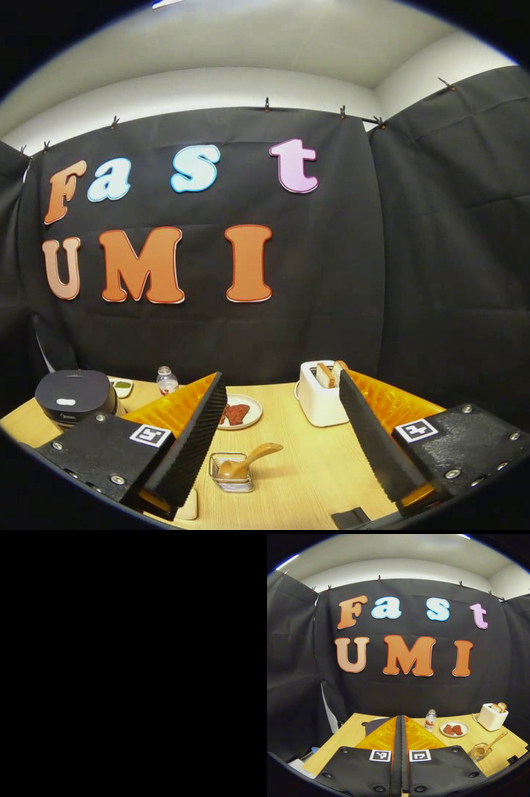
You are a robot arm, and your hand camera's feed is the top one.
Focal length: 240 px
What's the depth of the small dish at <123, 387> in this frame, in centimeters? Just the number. 67.9
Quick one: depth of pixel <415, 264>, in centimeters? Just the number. 71.8
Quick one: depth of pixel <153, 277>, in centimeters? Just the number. 80.5
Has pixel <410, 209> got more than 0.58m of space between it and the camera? Yep.
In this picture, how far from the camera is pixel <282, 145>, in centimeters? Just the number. 85.5
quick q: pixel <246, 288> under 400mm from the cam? Nope.
